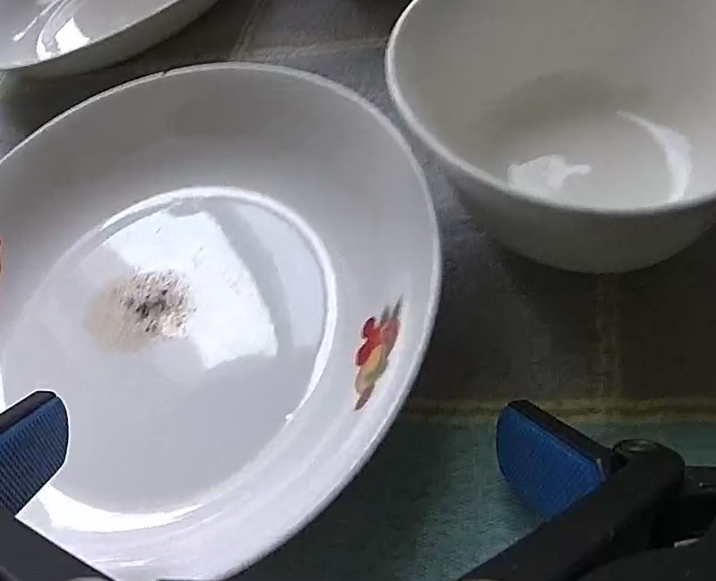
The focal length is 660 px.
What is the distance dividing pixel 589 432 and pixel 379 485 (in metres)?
0.055

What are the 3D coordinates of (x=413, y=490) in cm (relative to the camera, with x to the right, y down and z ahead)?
(1.5, 5.1, 16.5)

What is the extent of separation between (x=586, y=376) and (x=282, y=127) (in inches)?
4.87

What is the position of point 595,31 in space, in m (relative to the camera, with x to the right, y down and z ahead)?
(0.080, -0.083, 0.199)

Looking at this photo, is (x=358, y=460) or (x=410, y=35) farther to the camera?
(x=410, y=35)

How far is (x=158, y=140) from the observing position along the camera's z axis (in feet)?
0.760

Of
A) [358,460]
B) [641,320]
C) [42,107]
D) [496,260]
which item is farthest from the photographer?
[42,107]

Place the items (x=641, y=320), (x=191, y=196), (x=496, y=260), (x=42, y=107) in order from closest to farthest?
1. (x=641, y=320)
2. (x=496, y=260)
3. (x=191, y=196)
4. (x=42, y=107)

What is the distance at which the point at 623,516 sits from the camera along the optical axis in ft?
0.239

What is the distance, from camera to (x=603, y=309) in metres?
0.180

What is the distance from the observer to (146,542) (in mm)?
159

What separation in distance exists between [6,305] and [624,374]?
20.4cm

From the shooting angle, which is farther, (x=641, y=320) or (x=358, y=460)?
(x=641, y=320)

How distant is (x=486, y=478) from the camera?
0.162 m

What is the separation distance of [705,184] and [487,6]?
8.7 cm

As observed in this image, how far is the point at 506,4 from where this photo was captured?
198 mm

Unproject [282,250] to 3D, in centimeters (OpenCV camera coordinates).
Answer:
(-2.3, -1.2, 20.7)

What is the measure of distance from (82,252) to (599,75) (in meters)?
0.191

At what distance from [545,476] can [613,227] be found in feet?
0.185

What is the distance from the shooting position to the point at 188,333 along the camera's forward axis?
199 millimetres

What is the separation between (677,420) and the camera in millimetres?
158

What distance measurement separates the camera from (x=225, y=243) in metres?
0.214

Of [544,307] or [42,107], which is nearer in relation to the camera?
[544,307]
